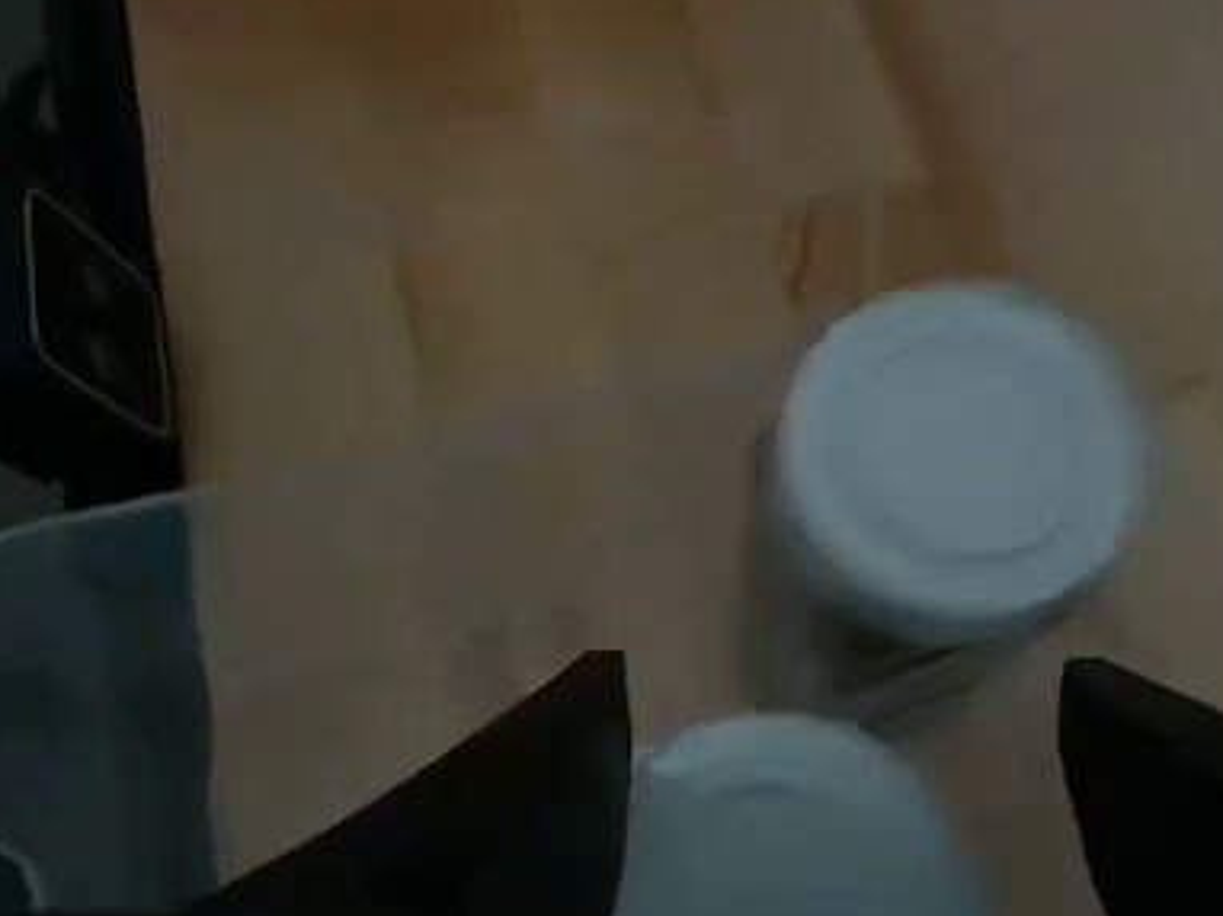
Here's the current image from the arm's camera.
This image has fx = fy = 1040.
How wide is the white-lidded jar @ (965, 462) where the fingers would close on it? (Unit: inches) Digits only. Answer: 1.8
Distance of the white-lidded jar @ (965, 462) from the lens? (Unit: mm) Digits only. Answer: 126
